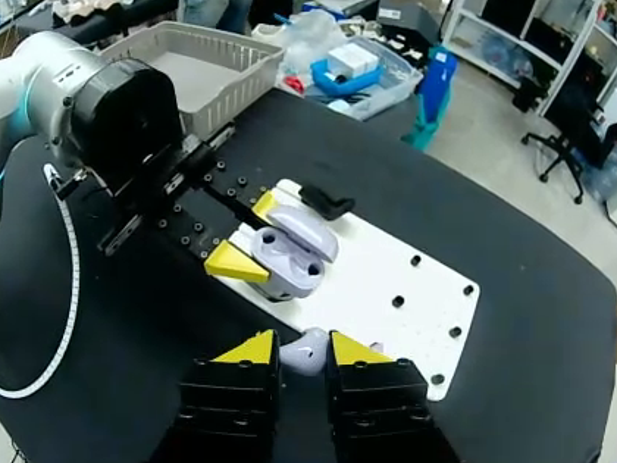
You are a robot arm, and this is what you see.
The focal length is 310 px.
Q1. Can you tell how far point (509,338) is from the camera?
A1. Around 32.7 centimetres.

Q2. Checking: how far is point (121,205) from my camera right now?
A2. Maybe 18.1 centimetres.

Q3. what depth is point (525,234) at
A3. It's 42.5 centimetres away.

